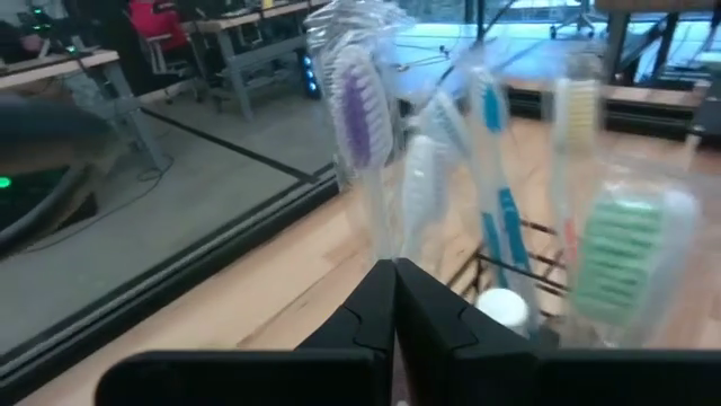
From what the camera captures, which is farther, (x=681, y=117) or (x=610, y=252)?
(x=681, y=117)

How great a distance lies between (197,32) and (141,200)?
1.710 meters

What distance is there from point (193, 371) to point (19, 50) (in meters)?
3.253

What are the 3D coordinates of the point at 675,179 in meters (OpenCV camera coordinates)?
(0.337, -0.029, 0.388)

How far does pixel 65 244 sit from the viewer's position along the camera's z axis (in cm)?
202.4

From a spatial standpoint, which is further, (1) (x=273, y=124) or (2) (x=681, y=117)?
(1) (x=273, y=124)

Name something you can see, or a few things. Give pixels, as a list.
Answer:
- wrapped purple-bristled toothbrush (359,124)

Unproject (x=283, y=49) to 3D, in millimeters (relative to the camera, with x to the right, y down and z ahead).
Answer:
(-736, -1459, 3370)

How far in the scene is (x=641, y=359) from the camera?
0.114ft

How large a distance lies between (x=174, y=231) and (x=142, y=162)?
1213mm

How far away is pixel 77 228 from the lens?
216.1 centimetres

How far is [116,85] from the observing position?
2.378m

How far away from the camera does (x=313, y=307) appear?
1.035 ft

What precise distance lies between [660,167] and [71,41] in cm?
325.8

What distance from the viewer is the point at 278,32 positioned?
337.2cm

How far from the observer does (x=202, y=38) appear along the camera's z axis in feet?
10.481

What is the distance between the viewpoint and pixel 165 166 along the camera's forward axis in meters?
2.727

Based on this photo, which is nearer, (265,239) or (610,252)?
(610,252)
